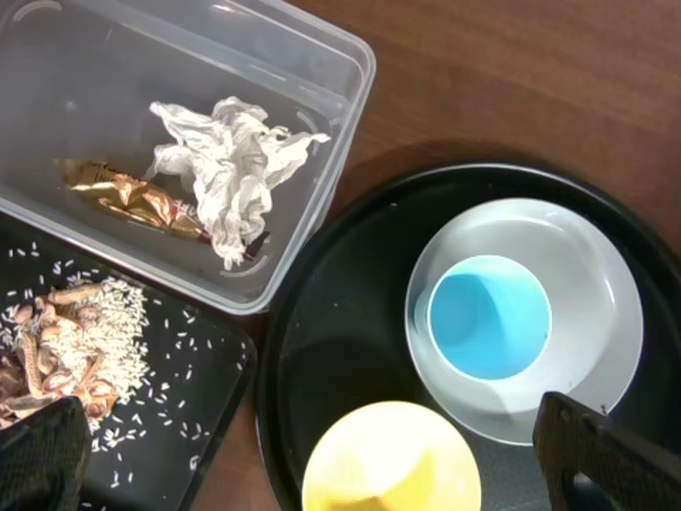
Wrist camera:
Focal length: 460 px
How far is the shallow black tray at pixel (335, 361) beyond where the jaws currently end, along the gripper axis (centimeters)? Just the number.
21.7
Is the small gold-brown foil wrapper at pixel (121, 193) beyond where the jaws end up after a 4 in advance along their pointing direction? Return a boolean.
true
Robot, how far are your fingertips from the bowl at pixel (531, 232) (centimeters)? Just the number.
33.7
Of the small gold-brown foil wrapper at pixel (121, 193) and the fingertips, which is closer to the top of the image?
the small gold-brown foil wrapper at pixel (121, 193)
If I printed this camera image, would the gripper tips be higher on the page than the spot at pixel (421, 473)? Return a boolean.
true
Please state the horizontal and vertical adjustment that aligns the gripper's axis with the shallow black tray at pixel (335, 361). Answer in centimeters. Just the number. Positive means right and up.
1.5, -16.0
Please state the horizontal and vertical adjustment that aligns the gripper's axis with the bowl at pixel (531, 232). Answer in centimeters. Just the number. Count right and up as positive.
17.6, -7.6
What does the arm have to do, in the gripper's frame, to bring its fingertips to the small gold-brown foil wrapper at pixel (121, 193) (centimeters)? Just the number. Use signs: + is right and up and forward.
-14.4, -3.5, 25.4
